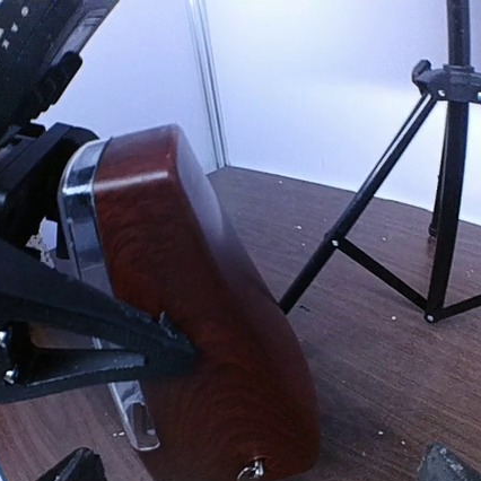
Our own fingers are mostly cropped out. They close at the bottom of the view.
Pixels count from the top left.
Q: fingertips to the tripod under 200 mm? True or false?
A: false
